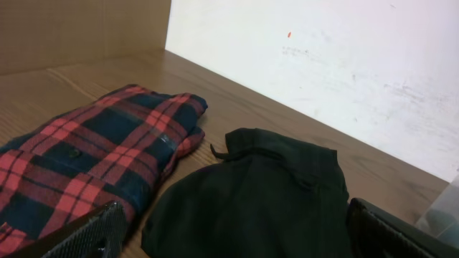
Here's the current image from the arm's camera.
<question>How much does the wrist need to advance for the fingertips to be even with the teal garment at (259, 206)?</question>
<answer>4.7 inches.</answer>
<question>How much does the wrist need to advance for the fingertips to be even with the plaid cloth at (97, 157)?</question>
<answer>5.2 inches.</answer>
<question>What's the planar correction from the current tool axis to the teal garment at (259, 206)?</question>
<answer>The gripper should go 1.2 inches to the right and 4.5 inches down.</answer>
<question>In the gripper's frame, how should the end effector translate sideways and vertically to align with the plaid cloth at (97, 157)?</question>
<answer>Aligning the claw with the plaid cloth at (97, 157) in the gripper's own frame takes 5.4 inches to the left and 2.4 inches down.</answer>
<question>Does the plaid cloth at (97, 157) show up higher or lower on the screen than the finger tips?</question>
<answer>In the picture, the plaid cloth at (97, 157) appears higher than the finger tips.</answer>
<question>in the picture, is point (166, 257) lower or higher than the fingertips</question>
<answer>Point (166, 257) is lower in the picture.</answer>
